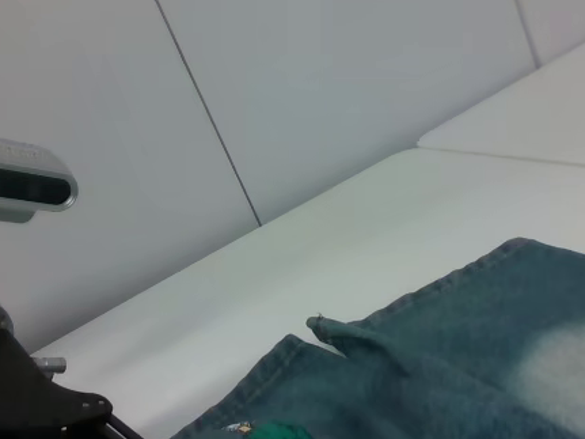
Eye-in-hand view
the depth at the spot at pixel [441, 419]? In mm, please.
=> 434
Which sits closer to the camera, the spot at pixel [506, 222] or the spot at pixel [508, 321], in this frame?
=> spot at pixel [508, 321]
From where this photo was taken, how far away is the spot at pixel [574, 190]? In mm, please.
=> 662
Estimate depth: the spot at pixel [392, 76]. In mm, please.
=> 947
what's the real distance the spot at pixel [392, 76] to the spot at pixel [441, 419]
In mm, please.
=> 580
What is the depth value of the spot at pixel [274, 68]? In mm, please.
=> 895
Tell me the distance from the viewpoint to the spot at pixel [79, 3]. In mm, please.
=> 806
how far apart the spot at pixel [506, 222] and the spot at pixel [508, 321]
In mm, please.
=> 153
